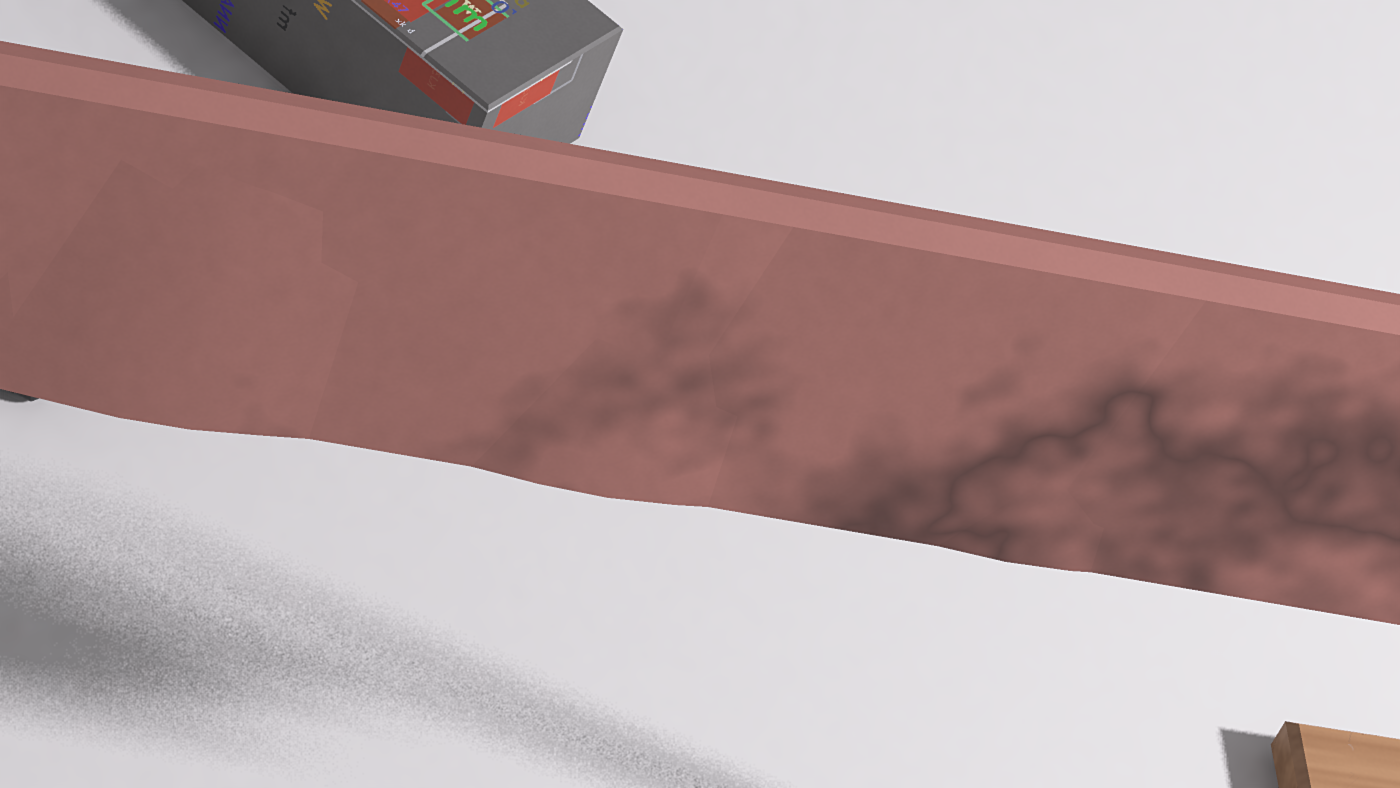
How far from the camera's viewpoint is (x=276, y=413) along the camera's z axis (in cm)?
83.8

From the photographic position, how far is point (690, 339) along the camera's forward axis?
833 mm

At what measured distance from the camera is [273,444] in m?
1.034

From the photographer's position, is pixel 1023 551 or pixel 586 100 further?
pixel 586 100

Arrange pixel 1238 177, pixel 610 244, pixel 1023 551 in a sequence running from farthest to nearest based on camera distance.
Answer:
pixel 1238 177 → pixel 1023 551 → pixel 610 244

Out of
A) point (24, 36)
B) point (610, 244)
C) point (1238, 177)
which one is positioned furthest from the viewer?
point (1238, 177)

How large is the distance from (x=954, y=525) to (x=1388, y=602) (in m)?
0.082

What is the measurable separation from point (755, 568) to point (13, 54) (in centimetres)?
30.5

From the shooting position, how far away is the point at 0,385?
83.0 cm

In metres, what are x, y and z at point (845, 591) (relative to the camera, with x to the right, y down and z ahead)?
(0.031, 0.041, 1.056)

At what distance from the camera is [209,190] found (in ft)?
2.630

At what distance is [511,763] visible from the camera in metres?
0.995

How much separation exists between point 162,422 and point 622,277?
3.20 inches

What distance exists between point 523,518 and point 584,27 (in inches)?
4.73

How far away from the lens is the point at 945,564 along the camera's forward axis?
1.071 metres

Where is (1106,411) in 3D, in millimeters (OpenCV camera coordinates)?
(69, 3, 853)

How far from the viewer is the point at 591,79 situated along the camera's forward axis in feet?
3.633

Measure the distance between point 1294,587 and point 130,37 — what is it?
1.101 ft

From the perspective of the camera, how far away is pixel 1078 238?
837 millimetres

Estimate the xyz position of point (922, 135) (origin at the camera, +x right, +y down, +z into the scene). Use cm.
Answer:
(5.1, -6.0, 116.4)

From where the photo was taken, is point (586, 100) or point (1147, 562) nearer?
point (1147, 562)

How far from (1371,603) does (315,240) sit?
0.207 meters

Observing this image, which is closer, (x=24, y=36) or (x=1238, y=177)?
(x=24, y=36)
